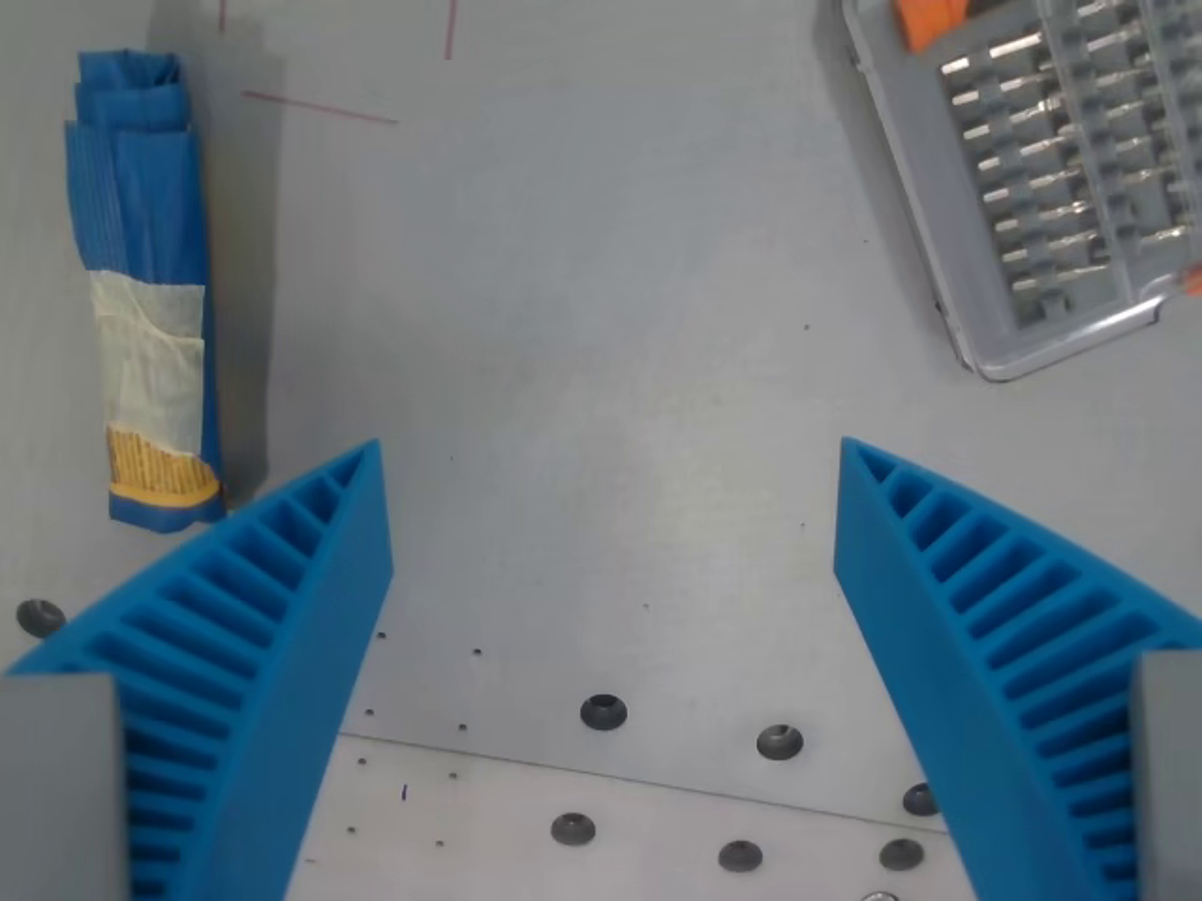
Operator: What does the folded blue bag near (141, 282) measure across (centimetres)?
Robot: It measures about 3.5 centimetres.
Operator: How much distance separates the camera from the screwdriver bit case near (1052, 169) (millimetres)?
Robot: Somewhere near 331 millimetres.
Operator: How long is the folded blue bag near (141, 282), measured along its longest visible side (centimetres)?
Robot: About 14.8 centimetres, I think.
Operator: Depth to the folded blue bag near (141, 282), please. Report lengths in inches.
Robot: Maybe 12.9 inches.
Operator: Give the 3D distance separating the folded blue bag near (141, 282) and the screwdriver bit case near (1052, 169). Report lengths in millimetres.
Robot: It's about 264 millimetres.
